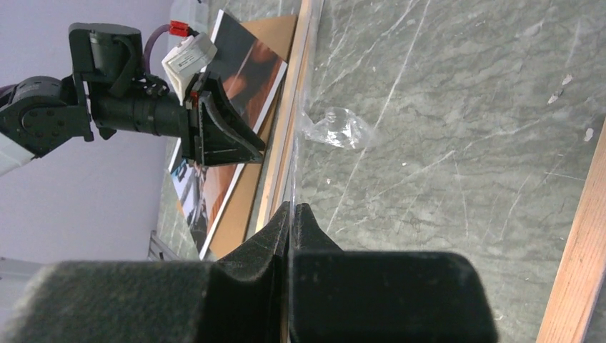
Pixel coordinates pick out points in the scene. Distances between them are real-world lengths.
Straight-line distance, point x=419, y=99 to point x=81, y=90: 36 cm.
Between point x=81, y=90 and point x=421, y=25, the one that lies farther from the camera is point x=81, y=90.
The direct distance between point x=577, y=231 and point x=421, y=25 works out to 21 cm.
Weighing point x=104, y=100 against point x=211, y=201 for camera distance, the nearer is point x=104, y=100.
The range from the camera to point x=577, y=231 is 18 cm.
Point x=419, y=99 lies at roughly 28 cm from the camera.
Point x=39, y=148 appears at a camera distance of 33 cm.
